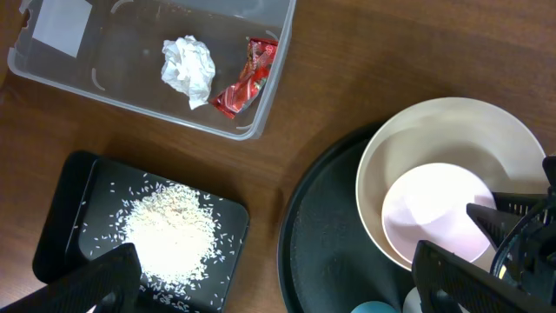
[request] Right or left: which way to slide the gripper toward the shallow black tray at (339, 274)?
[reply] right
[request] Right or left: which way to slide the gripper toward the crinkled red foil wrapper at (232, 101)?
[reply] left
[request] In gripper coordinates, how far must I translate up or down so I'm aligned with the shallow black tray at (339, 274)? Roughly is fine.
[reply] down: 23 centimetres
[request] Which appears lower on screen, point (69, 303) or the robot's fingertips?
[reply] point (69, 303)
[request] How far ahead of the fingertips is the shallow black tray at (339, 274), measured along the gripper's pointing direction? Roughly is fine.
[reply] about 19 centimetres
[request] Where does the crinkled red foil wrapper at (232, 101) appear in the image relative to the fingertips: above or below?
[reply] above
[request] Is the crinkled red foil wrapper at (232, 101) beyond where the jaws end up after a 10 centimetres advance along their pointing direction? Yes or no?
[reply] yes
